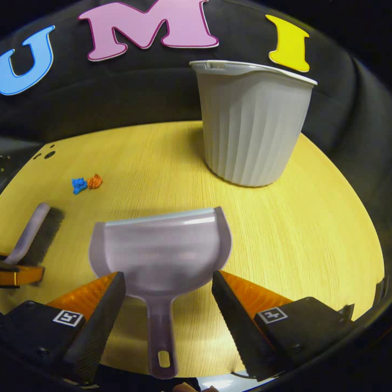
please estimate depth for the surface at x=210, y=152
Around 32 cm.
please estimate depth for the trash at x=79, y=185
Around 32 cm.
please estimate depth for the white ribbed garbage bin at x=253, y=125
Around 22 cm.
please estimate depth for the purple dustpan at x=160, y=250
Around 23 cm.
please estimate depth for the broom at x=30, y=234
Around 19 cm.
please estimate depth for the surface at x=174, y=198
Around 31 cm.
